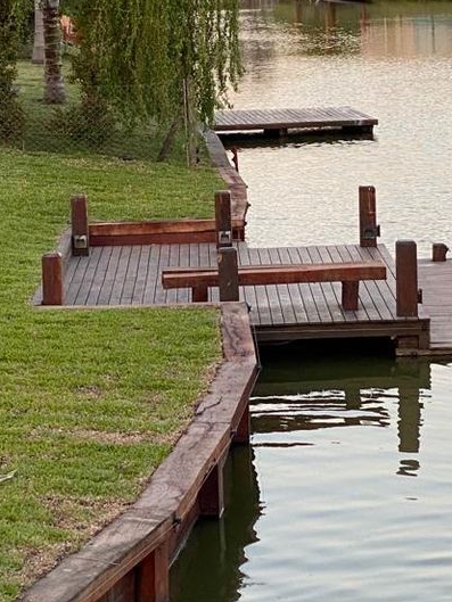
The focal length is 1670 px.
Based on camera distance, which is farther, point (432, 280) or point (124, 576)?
point (432, 280)

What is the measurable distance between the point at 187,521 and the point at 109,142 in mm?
15465

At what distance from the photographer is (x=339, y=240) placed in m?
22.4

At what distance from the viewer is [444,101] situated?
3888 cm

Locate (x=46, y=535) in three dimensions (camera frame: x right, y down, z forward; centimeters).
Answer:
(-98, 128, 910)

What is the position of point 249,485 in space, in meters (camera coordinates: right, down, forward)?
(0.18, 1.39, 12.57)

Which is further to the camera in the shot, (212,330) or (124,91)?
(124,91)

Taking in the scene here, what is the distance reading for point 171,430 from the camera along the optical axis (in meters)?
11.2

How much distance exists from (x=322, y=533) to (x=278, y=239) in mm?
11540

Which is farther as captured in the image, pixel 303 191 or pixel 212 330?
pixel 303 191

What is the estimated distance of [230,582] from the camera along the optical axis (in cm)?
1052

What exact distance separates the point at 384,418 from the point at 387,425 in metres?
0.21

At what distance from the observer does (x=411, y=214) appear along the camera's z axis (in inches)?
941

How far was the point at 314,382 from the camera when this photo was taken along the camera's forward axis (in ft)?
51.1

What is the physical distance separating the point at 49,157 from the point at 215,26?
3.14 m

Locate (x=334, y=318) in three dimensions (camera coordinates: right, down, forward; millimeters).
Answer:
(1034, 163, 15901)

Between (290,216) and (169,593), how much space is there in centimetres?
1483

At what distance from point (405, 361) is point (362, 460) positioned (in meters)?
2.76

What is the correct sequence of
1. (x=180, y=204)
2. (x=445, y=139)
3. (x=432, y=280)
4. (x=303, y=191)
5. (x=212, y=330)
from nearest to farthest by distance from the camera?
(x=212, y=330)
(x=432, y=280)
(x=180, y=204)
(x=303, y=191)
(x=445, y=139)

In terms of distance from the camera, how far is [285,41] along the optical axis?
201ft

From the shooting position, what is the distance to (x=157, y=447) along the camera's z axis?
1074 centimetres

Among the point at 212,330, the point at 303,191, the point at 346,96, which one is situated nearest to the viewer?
the point at 212,330

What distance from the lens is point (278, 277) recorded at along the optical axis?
51.3ft
